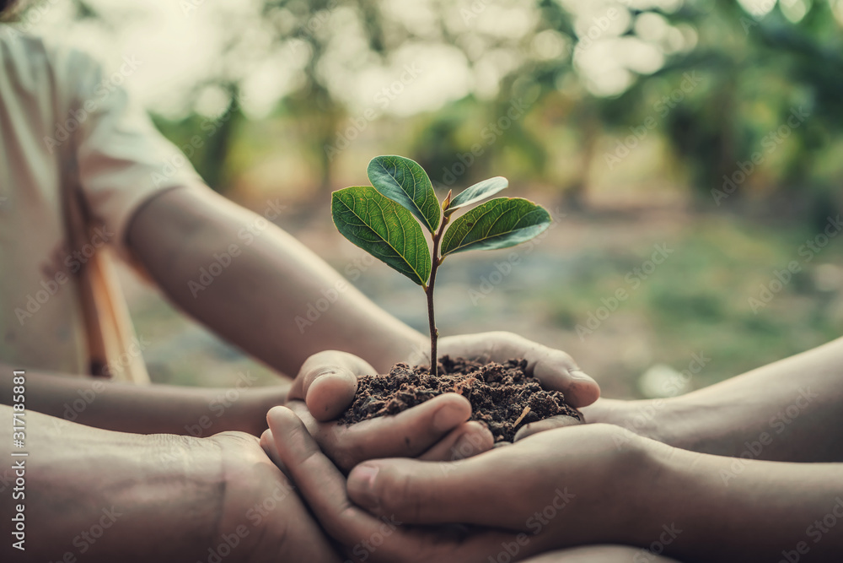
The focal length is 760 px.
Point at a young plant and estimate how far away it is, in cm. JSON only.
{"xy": [418, 200], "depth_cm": 31.2}
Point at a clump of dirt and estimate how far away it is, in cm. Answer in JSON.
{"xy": [471, 382], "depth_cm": 31.2}
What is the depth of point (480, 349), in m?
0.369
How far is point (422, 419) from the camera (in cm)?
27.0
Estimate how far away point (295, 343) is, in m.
0.412
